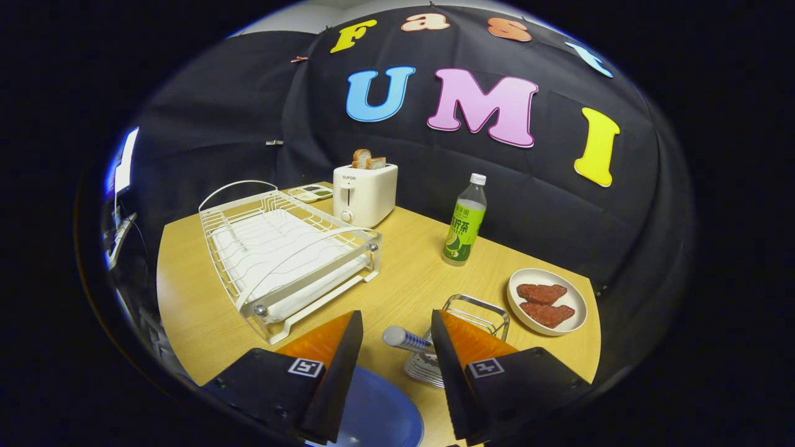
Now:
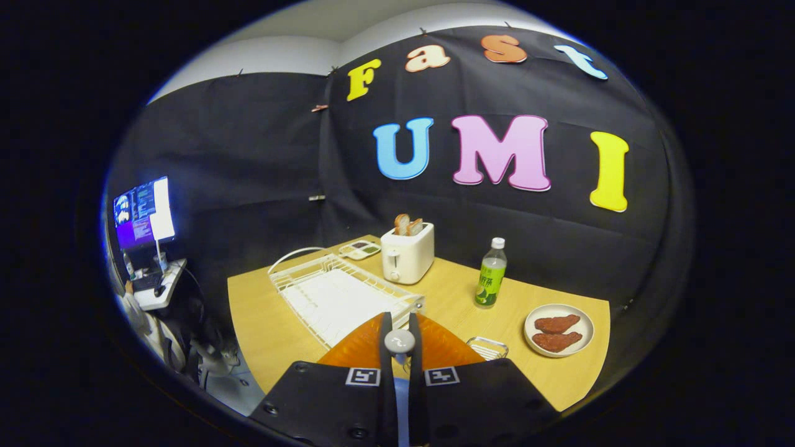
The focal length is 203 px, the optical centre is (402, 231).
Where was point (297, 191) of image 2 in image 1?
[254, 135]
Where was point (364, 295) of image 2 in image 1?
[305, 237]
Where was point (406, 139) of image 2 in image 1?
[382, 84]
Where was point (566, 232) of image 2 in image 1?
[546, 195]
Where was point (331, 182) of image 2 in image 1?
[292, 127]
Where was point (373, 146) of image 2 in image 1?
[345, 90]
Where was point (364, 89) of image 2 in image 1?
[350, 43]
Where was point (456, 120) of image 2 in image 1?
[440, 71]
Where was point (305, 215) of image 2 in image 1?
[260, 160]
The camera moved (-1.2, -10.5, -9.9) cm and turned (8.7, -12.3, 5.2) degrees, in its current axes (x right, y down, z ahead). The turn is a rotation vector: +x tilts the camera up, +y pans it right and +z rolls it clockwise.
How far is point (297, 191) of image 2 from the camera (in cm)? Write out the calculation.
Same point in image 1: (254, 135)
Lens distortion: too large to triangulate
Estimated depth ≈ 102.5 cm
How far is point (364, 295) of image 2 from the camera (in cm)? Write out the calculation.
Same point in image 1: (305, 237)
Lens distortion: too large to triangulate
Estimated depth ≈ 54.4 cm
